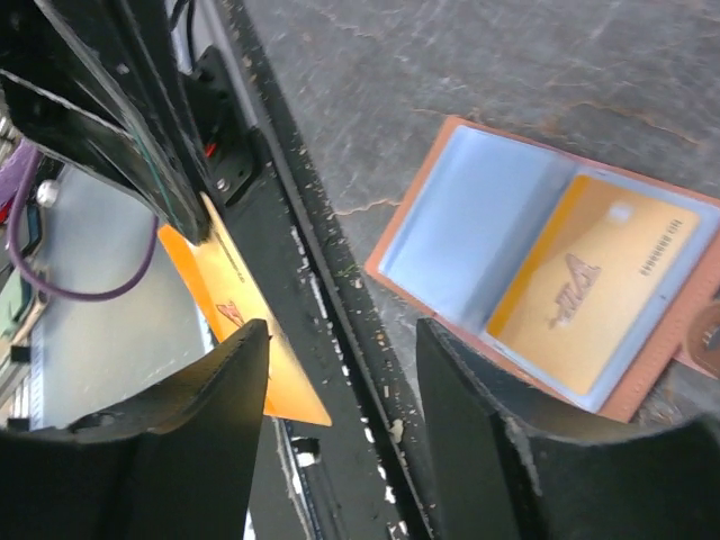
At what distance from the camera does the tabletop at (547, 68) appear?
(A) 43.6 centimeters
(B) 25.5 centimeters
(B)
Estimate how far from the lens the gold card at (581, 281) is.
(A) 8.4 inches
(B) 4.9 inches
(A)
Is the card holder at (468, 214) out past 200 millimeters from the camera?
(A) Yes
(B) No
(A)
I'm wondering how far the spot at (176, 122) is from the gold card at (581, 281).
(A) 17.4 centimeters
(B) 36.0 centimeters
(A)
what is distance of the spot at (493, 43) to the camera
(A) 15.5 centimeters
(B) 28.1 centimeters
(B)
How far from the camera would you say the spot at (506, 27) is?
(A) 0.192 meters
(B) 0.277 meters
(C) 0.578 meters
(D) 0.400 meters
(B)
